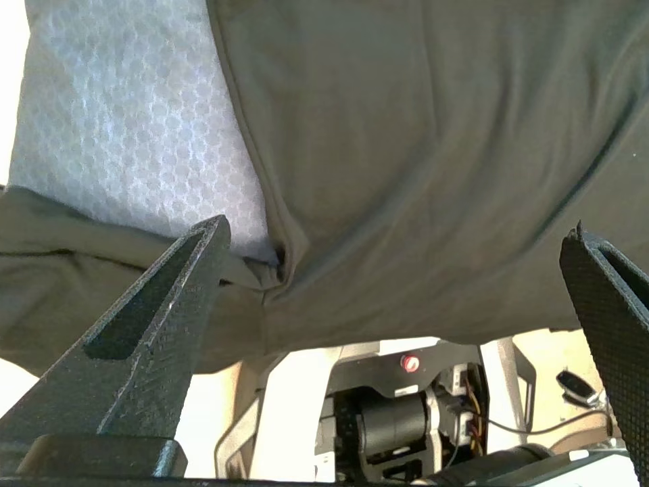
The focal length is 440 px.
What's the camera's distance to the point at (489, 120)?
25.6 centimeters.
If I'm looking through this camera, how far away is the garment seen at (470, 134)?
25.4 centimeters.
Looking at this photo, is the point at (92, 425) farther from the camera than the point at (301, 102)? Write 1 for yes and 0 for no.
0
Quick one: the point at (500, 158) nearer the lens than the point at (330, 67)? Write 1 for yes and 0 for no.
0
